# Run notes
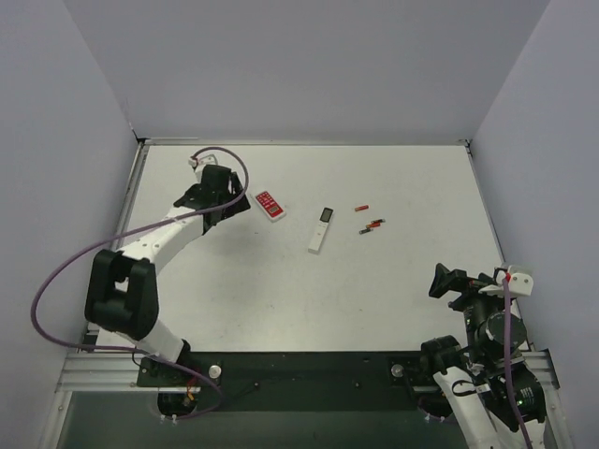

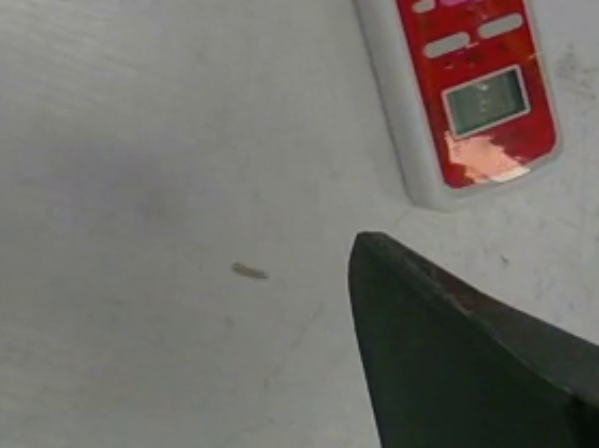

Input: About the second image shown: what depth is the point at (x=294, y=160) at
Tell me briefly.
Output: I'd estimate 27.1 centimeters.
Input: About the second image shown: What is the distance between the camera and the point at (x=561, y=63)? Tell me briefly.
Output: The point at (x=561, y=63) sits about 30.0 centimeters away.
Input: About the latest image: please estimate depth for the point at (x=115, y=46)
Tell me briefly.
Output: It's about 24.3 centimeters away.
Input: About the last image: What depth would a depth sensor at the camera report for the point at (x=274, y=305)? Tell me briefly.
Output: It's 27.7 centimeters away.
